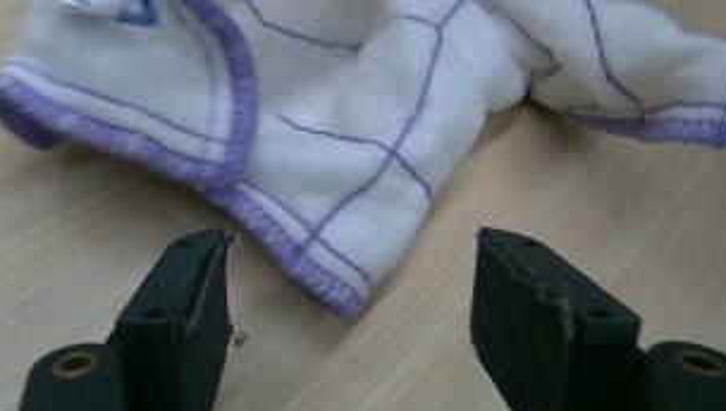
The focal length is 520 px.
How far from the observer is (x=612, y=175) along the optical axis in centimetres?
20.1

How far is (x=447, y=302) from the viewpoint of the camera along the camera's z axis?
149 millimetres

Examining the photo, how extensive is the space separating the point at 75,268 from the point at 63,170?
29 mm

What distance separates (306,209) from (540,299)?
0.210 ft

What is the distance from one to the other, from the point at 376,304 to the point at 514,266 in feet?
0.198

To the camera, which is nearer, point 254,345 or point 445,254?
point 254,345

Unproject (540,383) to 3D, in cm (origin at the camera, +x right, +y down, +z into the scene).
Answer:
(2.6, 2.6, 7.8)

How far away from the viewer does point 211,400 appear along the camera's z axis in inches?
3.15

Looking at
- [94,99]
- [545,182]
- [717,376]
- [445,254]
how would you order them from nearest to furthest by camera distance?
[717,376] < [94,99] < [445,254] < [545,182]

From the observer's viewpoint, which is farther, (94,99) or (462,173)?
(462,173)

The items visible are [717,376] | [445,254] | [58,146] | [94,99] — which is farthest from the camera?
[445,254]

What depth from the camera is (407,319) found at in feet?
0.467

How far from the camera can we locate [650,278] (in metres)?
0.181

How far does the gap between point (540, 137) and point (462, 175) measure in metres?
0.043

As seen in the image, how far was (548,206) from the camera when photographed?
0.597 feet

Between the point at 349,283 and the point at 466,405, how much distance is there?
0.150 feet

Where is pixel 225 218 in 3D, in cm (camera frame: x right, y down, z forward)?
(-3.8, 0.4, 13.9)

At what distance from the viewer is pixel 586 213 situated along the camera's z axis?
0.186 meters

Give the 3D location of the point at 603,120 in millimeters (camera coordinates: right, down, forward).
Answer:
(81, -28, 186)

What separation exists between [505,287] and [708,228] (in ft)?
0.507

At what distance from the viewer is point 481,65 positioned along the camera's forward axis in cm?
16.2

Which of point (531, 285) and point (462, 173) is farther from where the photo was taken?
point (462, 173)

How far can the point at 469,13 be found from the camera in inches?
6.43
